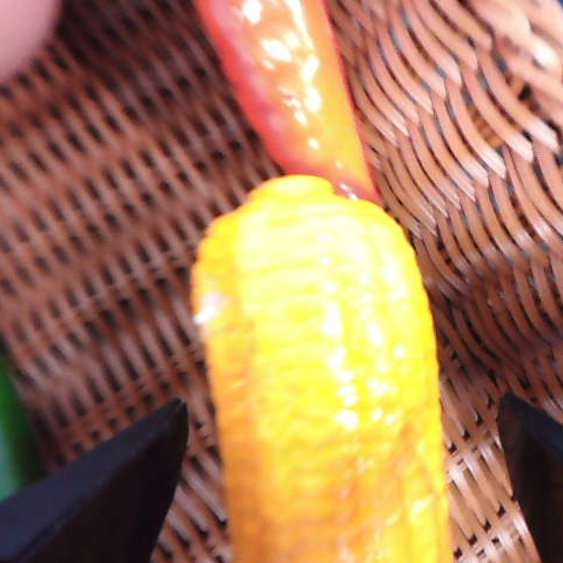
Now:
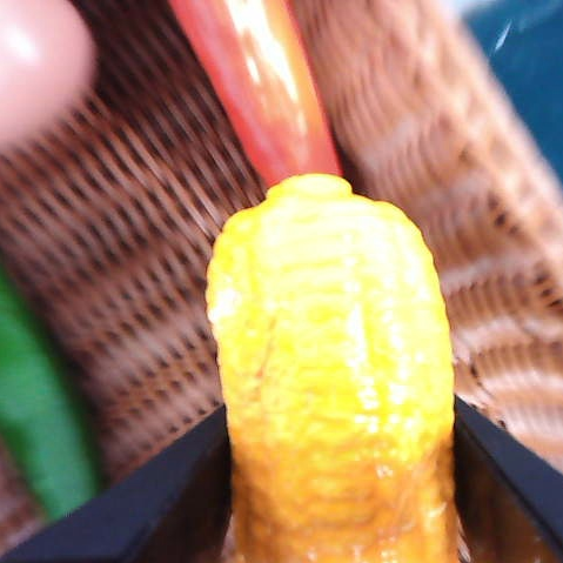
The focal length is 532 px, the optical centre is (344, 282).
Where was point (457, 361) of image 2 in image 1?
hidden
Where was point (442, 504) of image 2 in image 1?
moved
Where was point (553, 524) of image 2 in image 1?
on the gripper
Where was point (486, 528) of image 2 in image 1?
on the gripper
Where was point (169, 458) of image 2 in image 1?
on the gripper
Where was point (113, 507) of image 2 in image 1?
on the gripper
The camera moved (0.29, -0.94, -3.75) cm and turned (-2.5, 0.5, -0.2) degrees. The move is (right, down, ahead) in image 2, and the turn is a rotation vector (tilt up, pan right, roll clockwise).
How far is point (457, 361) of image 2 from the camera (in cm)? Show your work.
Same point in image 1: hidden, so can't triangulate
Depth by eye ≈ 18.0 cm
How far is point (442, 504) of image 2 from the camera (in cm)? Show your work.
Same point in image 1: it moved, so can't triangulate
Depth by eye ≈ 10.0 cm
